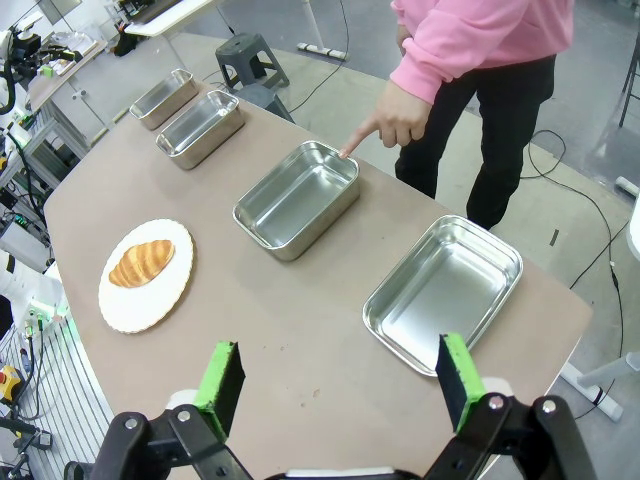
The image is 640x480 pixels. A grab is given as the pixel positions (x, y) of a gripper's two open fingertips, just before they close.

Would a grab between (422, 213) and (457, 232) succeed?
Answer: No

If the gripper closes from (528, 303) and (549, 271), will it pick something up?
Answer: No

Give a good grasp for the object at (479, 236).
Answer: [[399, 248], [435, 268]]

